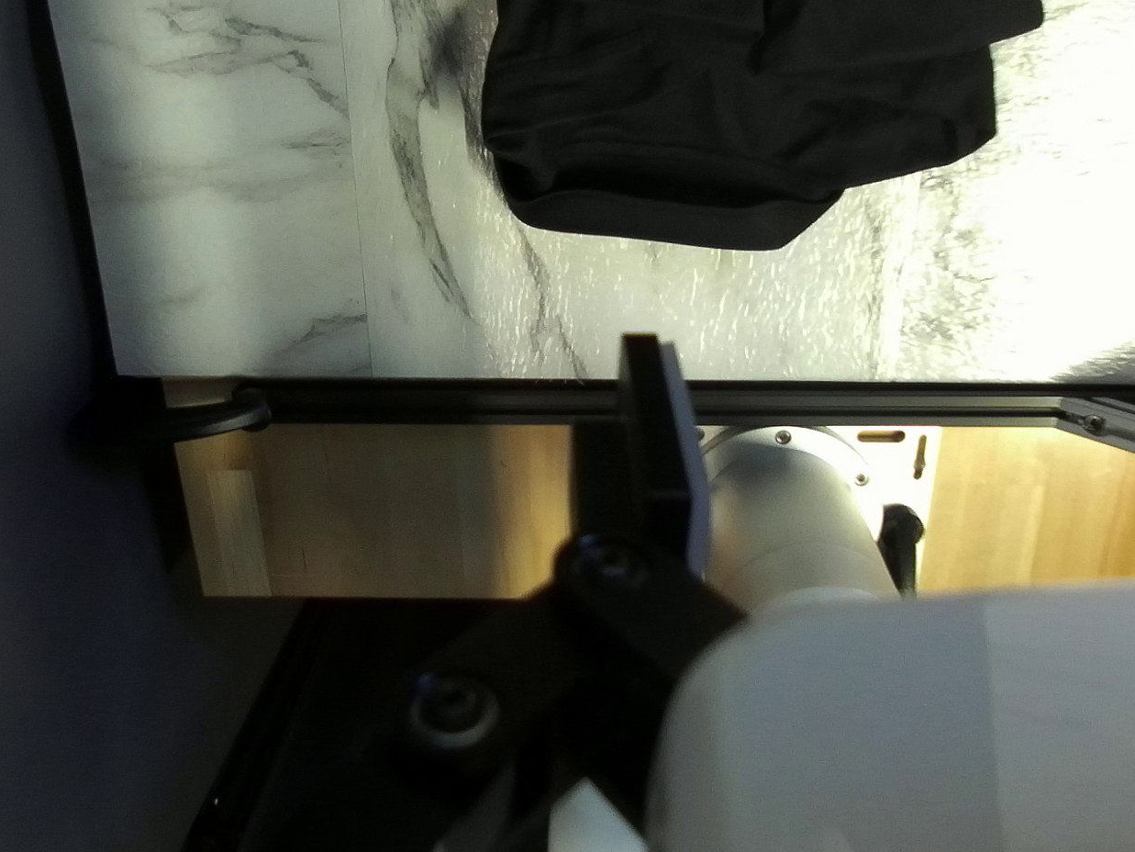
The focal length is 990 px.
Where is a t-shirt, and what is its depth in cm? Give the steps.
Position in the image: (761, 6)
Opposite edges: (489, 55), (988, 55)
Size in the image = 988 - 489 = 499 px
Physical size ~ 24.8 cm
Distance = focal length * physical size / size in the image = 990 * 24.8 / 499 = 49.2 cm
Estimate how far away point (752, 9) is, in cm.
48.0
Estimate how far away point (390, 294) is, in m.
0.579
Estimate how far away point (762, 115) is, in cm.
50.9
